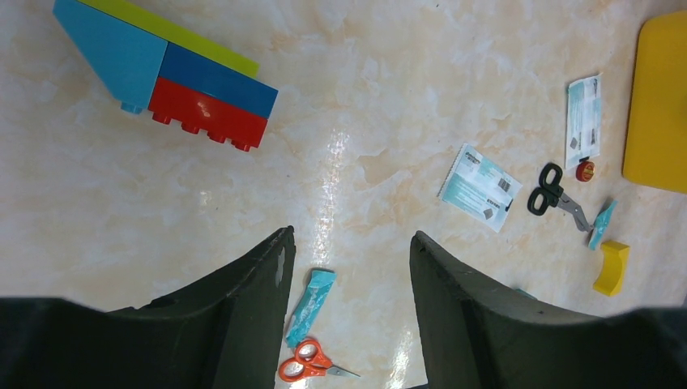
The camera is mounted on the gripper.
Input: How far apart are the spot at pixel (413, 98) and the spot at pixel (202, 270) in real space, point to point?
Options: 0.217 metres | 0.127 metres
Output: 0.217 metres
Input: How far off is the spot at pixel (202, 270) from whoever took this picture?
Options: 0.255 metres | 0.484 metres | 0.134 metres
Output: 0.255 metres
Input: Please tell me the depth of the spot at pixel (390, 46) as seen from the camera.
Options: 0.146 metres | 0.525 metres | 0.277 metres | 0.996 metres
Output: 0.277 metres
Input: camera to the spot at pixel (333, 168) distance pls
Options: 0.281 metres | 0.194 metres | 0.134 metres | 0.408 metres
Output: 0.281 metres
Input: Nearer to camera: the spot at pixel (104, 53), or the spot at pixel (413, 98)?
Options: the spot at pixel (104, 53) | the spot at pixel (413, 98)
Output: the spot at pixel (104, 53)
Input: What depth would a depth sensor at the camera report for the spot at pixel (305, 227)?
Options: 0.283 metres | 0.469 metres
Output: 0.283 metres
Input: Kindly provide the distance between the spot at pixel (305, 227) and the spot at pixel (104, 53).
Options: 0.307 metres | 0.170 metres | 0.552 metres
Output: 0.170 metres
